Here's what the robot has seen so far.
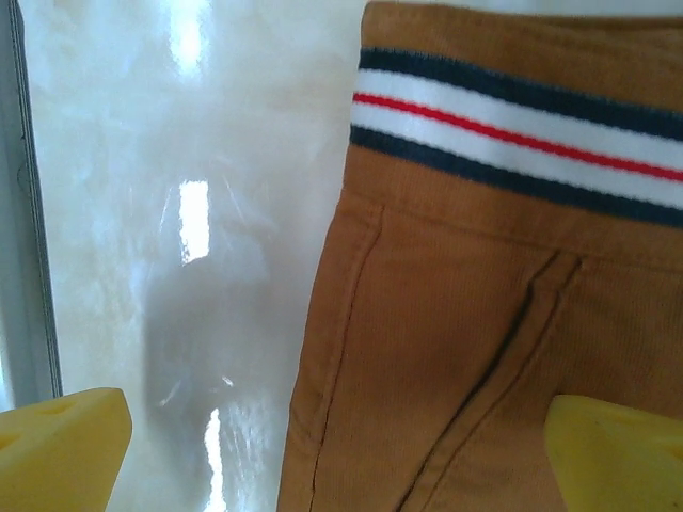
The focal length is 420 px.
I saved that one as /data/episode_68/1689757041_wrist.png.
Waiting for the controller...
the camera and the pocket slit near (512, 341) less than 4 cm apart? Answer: no
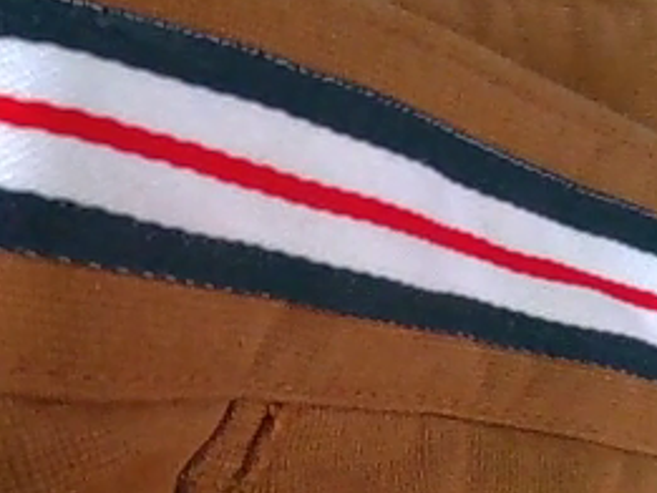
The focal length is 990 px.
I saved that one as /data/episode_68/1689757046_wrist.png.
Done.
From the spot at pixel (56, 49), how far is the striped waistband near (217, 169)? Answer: about 2.2 cm
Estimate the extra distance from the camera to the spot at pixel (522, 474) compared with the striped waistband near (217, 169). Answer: about 4.4 cm
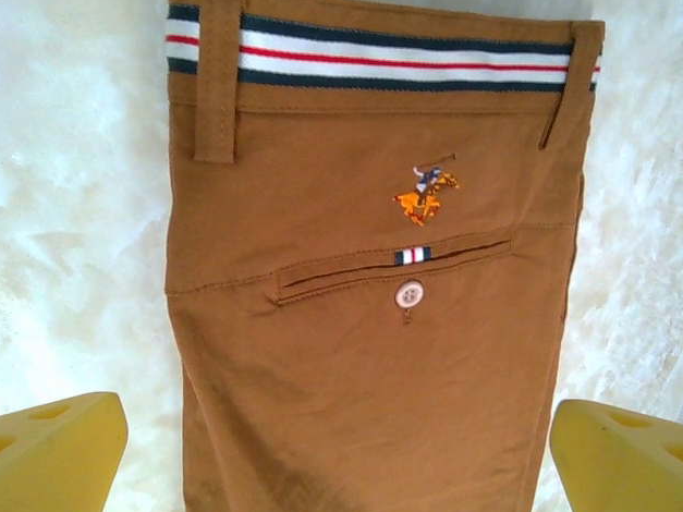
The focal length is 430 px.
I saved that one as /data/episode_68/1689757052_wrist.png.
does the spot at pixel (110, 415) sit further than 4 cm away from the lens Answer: yes
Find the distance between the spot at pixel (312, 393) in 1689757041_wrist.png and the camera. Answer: about 10.8 cm
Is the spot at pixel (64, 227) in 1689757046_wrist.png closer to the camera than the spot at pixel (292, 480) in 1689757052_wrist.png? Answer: yes
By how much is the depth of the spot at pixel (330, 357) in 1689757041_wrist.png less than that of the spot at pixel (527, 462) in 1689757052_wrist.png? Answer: 21.0 cm
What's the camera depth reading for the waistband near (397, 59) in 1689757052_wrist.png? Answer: about 16.2 cm
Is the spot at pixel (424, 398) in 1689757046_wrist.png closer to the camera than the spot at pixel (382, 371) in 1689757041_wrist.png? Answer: no
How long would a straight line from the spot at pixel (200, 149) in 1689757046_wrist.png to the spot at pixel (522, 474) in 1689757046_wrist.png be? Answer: about 7.6 cm
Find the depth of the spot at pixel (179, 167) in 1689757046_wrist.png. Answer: about 10.1 cm
